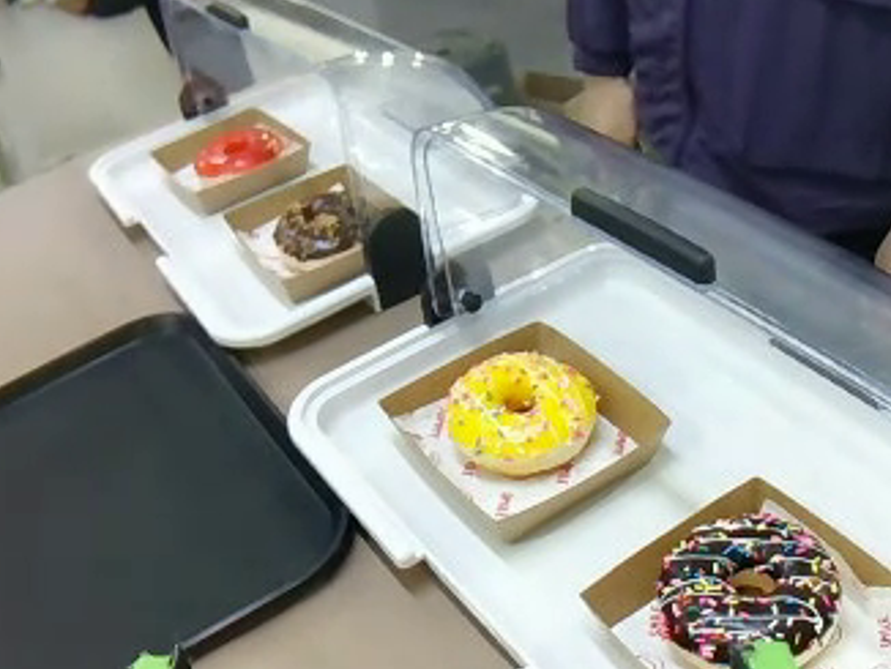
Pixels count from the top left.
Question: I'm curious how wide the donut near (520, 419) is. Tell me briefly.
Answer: Somewhere near 9 cm.

